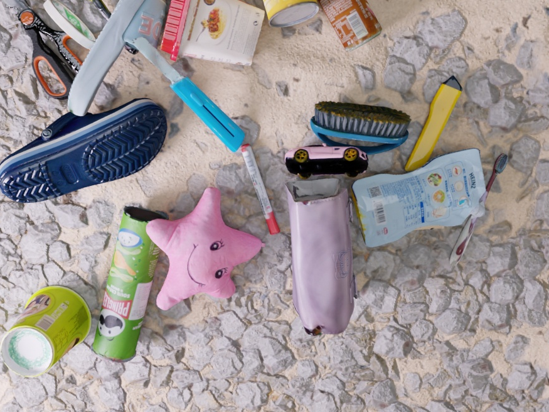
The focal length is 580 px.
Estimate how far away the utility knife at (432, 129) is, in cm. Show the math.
Edge pixels: (455, 77), (409, 171)
Physical size across the line of sight ≈ 15.5 cm
Size in the image = sqrt((455 - 409)^2 + (171 - 77)^2) = 105 px
Depth = focal length * physical size / size in the image = 580 * 15.5 / 105 = 85.6 cm
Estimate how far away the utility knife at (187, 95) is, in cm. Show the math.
Edge pixels: (137, 37), (241, 145)
Physical size across the line of sight ≈ 20.9 cm
Size in the image = sqrt((241 - 137)^2 + (145 - 37)^2) = 150 px
Depth = focal length * physical size / size in the image = 580 * 20.9 / 150 = 80.8 cm
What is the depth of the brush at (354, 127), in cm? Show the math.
Edge pixels: (310, 123), (408, 134)
Physical size across the line of sight ≈ 14.4 cm
Size in the image = sqrt((408 - 310)^2 + (134 - 123)^2) = 99 px
Depth = focal length * physical size / size in the image = 580 * 14.4 / 99 = 84.4 cm
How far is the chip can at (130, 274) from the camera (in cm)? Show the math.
Edge pixels: (147, 209), (111, 359)
Physical size across the line of sight ≈ 23.9 cm
Size in the image = sqrt((147 - 111)^2 + (359 - 209)^2) = 154 px
Depth = focal length * physical size / size in the image = 580 * 23.9 / 154 = 90.0 cm
